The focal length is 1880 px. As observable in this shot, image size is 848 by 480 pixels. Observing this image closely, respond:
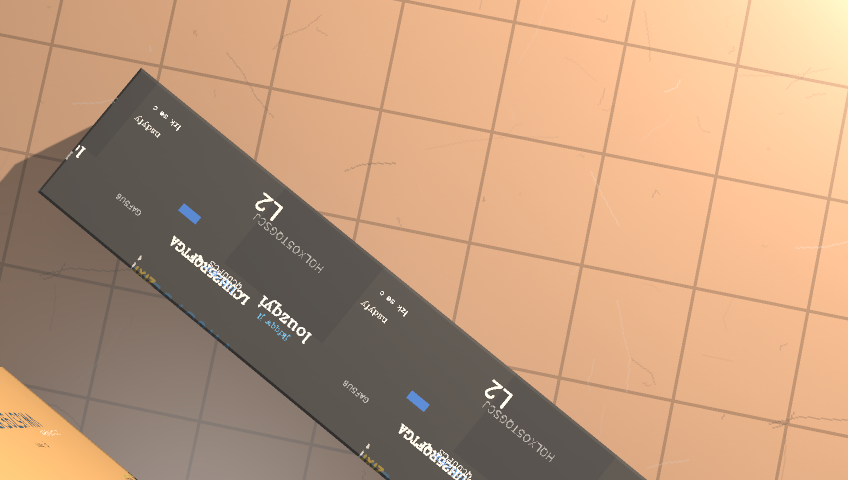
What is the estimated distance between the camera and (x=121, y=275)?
54.9cm

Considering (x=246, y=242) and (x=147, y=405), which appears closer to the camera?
(x=246, y=242)

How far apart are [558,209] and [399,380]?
7.6cm

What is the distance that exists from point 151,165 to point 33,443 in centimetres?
8.5

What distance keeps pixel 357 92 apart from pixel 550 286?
0.262ft

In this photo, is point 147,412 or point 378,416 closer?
point 378,416

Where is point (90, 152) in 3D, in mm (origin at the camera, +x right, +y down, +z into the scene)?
(-91, -24, 515)

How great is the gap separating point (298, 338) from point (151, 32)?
109 millimetres

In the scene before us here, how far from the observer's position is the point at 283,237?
1.678 feet

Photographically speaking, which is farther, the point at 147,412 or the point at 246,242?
the point at 147,412

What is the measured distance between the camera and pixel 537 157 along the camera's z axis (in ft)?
1.798

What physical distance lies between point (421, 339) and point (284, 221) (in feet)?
0.161

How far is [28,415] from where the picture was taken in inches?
19.90

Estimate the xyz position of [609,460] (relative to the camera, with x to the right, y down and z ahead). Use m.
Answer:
(0.050, 0.059, 0.503)

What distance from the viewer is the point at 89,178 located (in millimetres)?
515

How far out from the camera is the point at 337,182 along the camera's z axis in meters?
0.549

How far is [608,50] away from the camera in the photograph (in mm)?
550

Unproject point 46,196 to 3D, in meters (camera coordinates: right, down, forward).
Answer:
(-0.103, -0.012, 0.515)

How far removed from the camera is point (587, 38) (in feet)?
1.807

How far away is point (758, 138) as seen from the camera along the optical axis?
1.794 ft
